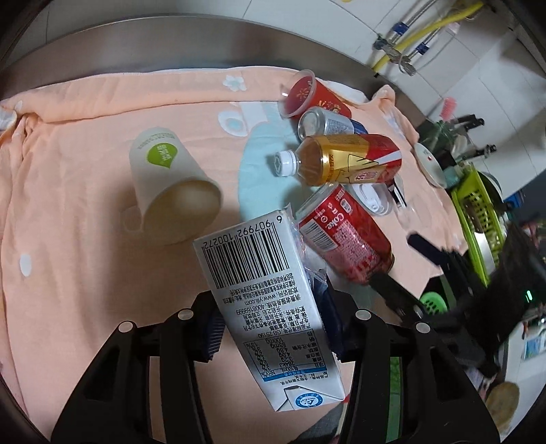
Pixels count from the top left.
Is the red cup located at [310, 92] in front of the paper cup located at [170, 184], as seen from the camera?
Nope

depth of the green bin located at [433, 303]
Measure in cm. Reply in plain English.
Estimated at 39.0 centimetres.

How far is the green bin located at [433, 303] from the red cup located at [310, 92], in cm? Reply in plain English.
About 54.6 centimetres.

